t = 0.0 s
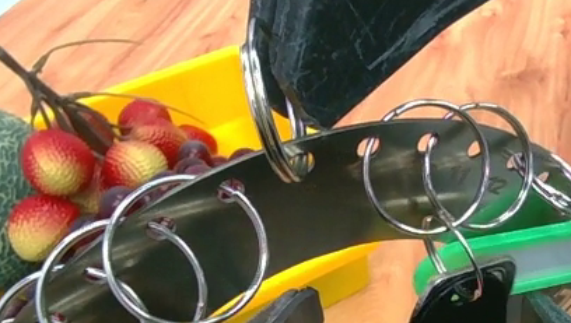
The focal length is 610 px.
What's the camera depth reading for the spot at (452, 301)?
Depth: 11.8 centimetres.
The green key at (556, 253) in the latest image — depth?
Around 12.0 centimetres.
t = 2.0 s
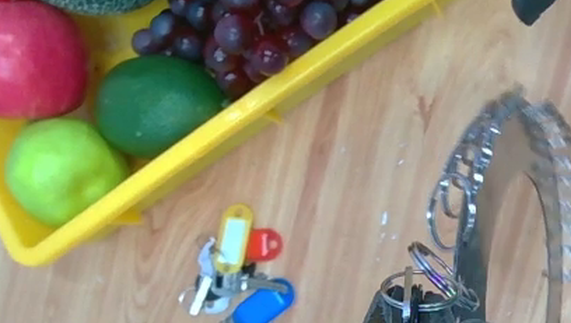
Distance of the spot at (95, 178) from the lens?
It's roughly 41.7 centimetres from the lens.
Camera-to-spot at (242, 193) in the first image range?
It's 10.6 centimetres away.
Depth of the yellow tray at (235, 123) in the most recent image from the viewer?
36.9 centimetres from the camera.
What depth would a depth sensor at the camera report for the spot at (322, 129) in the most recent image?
The depth is 41.3 centimetres.
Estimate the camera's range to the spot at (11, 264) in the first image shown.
I'd estimate 39.8 centimetres.
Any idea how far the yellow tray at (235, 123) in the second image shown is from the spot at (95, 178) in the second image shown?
Roughly 10.7 centimetres in a straight line.
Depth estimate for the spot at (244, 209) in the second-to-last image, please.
Roughly 10.6 centimetres from the viewpoint.
